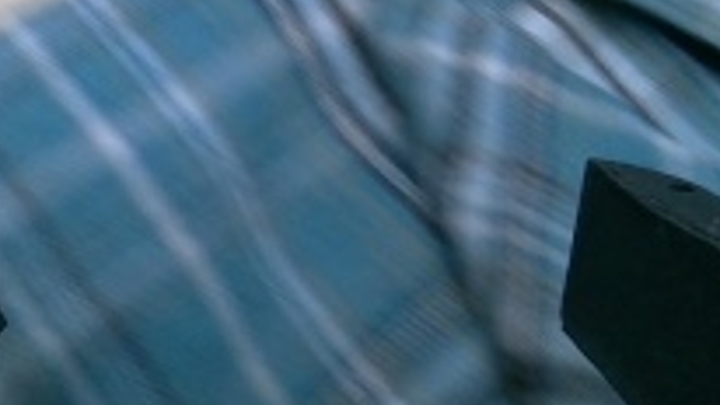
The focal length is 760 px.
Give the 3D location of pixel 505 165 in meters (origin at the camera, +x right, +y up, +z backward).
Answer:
(0.028, 0.008, -0.159)

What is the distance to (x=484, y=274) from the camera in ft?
0.487

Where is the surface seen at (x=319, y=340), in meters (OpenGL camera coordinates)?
(-0.008, -0.025, -0.140)

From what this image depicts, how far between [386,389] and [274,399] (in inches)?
0.78

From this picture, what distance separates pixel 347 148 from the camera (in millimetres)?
157

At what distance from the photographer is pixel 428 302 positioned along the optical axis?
145mm

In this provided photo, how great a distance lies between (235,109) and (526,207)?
61 millimetres

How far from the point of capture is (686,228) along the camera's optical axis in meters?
0.082

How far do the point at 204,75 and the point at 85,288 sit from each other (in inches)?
2.11

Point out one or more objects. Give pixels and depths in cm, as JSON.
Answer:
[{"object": "blurred plaid shirt", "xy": [316, 179], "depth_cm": 15.2}]

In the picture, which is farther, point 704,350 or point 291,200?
point 291,200

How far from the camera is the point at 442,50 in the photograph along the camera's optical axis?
0.567ft

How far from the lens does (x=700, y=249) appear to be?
0.080 meters

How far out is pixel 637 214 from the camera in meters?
0.088

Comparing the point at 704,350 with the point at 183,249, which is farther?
the point at 183,249

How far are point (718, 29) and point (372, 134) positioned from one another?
70mm

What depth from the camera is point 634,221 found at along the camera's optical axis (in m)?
0.089

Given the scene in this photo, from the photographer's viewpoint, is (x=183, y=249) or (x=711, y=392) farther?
(x=183, y=249)
